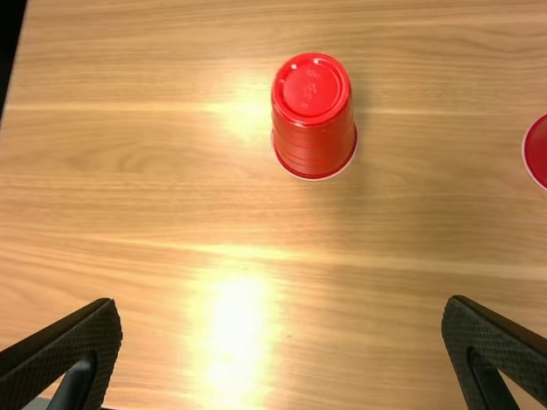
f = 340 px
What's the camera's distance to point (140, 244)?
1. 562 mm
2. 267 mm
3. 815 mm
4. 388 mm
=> 4
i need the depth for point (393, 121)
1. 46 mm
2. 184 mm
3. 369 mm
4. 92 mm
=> 3
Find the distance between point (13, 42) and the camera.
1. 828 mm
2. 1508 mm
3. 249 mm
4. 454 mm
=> 4
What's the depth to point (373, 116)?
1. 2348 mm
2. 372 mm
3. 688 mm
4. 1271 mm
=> 2
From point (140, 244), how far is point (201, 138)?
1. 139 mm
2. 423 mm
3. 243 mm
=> 1
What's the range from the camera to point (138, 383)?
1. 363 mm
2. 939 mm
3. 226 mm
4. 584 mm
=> 1
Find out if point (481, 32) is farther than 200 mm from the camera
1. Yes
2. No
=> 1
